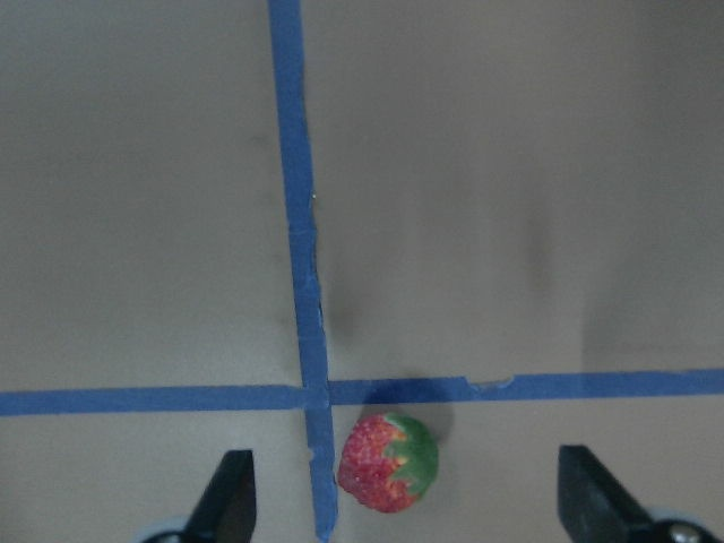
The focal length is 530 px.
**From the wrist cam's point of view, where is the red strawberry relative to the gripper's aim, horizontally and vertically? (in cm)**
The in-plane displacement between the gripper axis and the red strawberry amounts to 0.4 centimeters to the left and 0.4 centimeters down.

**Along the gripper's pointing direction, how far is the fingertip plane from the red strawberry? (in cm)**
Only counting the approach direction, the red strawberry is forward of the fingertip plane by 0.5 centimeters.

